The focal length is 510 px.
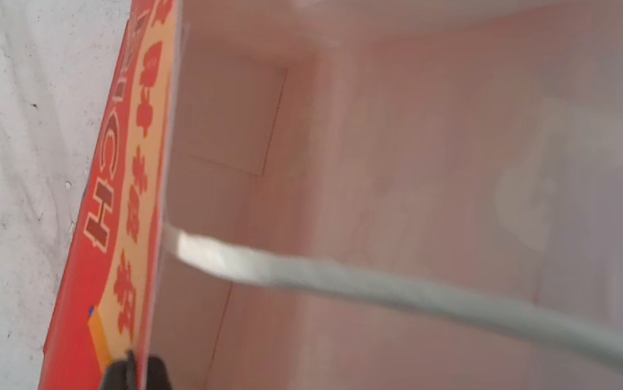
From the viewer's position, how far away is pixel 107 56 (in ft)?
1.01

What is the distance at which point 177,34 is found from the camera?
86mm

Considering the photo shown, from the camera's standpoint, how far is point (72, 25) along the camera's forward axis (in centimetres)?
29.7

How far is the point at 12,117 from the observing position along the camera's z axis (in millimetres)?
287

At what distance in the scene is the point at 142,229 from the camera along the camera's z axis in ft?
0.29

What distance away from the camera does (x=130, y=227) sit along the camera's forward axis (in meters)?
0.09
